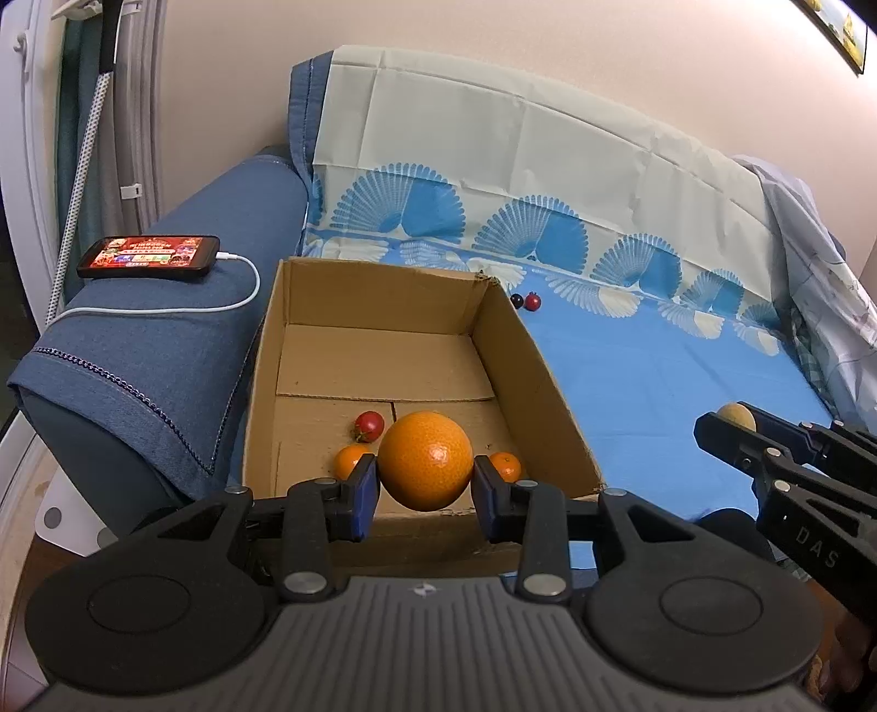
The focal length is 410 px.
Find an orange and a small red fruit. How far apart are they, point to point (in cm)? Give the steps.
Orange: pixel (425, 455), depth ≈ 13.2 cm
Small red fruit: pixel (370, 424), depth ≈ 41.6 cm
Difference in the image plane ≈ 6.6 cm
Depth difference = 41.6 − 13.2 = 28.4 cm
Distance = √(difference in the image plane² + depth difference²) = √(6.6² + 28.4²) = 29.2 cm
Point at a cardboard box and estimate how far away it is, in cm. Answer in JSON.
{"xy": [354, 337], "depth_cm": 54.3}
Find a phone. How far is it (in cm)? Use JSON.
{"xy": [141, 256], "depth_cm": 33.9}
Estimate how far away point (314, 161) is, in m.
0.72
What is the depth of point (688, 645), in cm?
4.0
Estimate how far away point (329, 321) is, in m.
0.54
